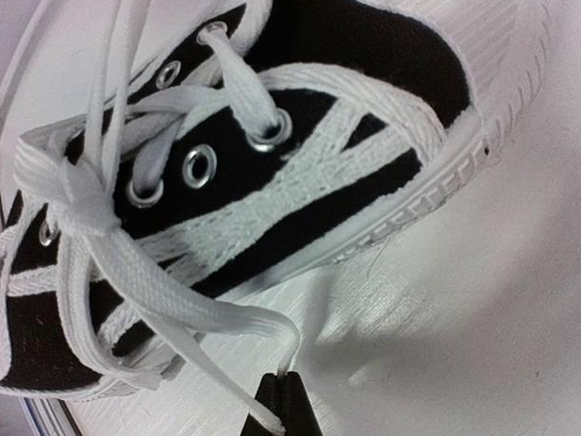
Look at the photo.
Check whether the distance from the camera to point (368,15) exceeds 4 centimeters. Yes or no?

Yes.

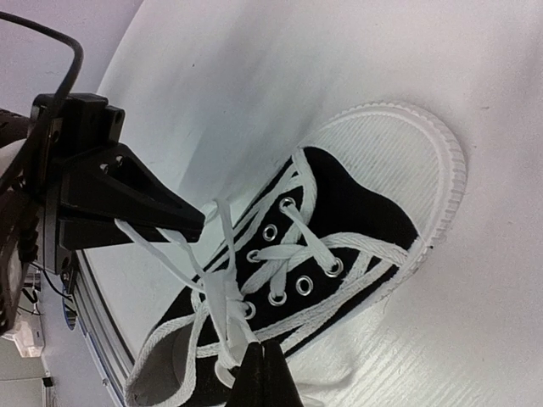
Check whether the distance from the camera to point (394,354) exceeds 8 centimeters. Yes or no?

Yes.

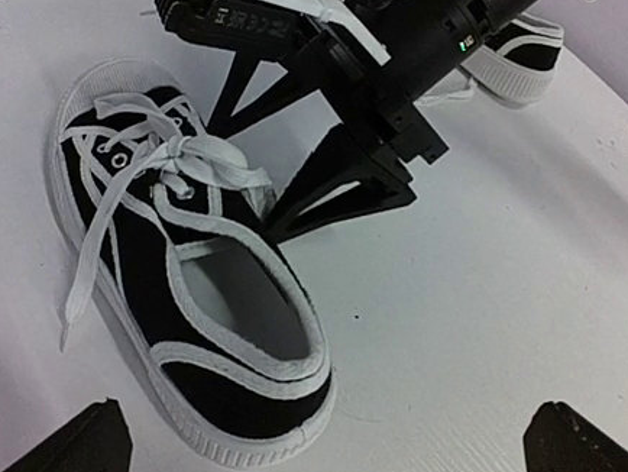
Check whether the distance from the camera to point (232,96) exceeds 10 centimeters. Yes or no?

Yes.

